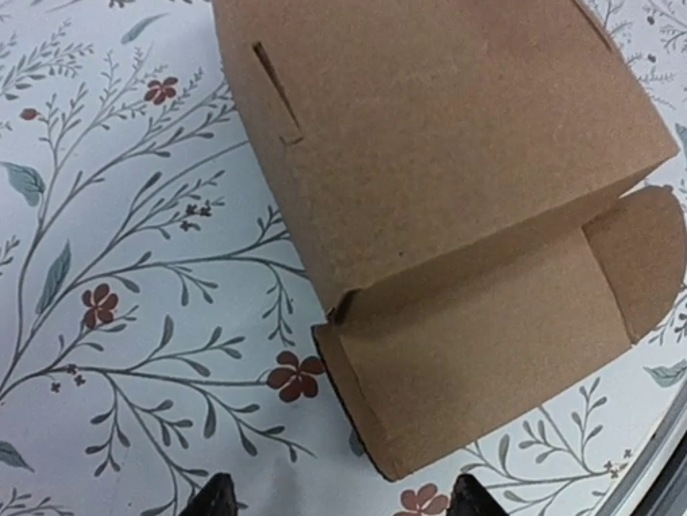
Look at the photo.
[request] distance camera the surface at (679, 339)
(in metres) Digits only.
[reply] 0.165
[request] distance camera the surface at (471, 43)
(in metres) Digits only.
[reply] 0.110
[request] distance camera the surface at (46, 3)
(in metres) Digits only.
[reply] 0.175
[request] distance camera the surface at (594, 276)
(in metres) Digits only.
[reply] 0.159
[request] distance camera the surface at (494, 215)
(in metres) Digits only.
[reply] 0.098
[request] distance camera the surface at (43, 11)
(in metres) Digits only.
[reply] 0.174
